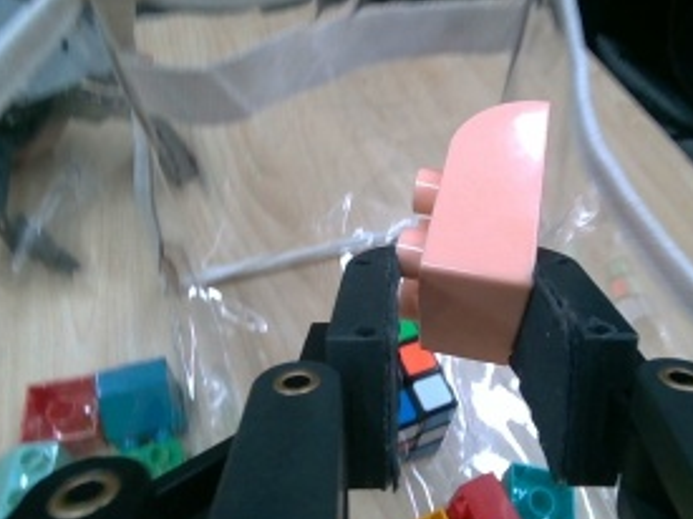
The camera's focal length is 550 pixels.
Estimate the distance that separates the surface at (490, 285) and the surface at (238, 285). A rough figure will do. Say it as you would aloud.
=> Two hundred sixty-nine millimetres.
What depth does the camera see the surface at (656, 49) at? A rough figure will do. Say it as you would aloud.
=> One thousand four hundred sixty-eight millimetres.
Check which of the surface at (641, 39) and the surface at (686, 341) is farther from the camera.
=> The surface at (641, 39).
